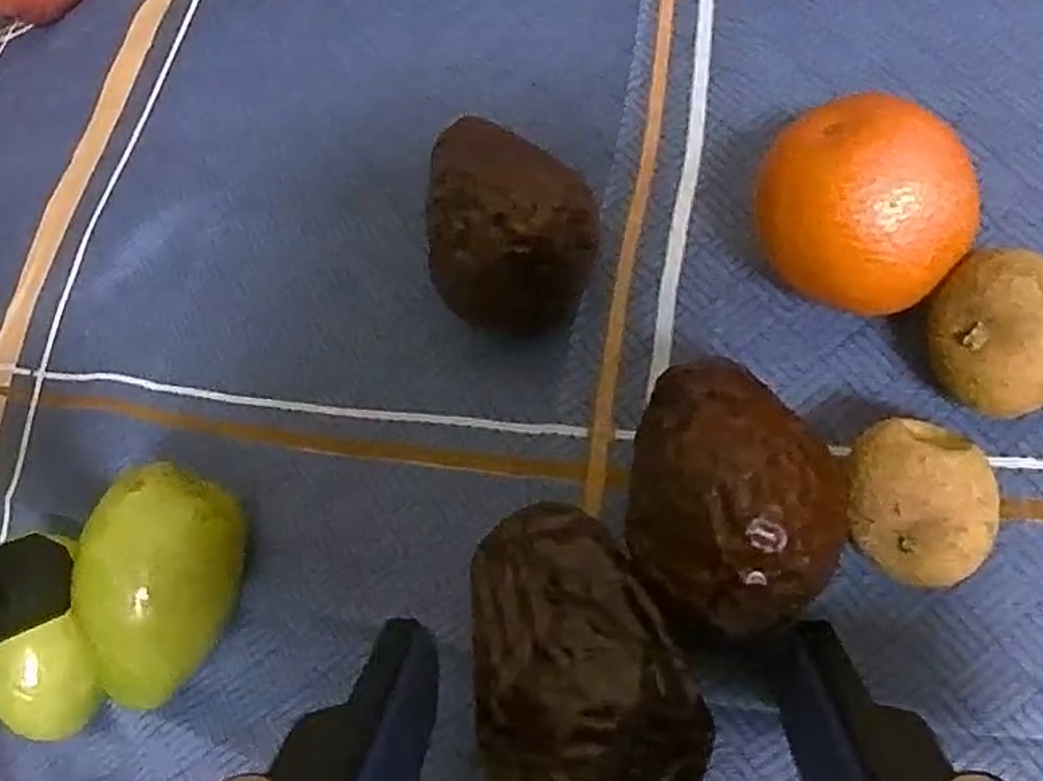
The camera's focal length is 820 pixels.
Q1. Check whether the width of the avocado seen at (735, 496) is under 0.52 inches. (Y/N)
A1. N

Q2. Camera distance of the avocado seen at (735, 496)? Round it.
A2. 4 inches

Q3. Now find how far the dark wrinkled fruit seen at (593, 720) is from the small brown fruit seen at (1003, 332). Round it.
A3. 3 inches

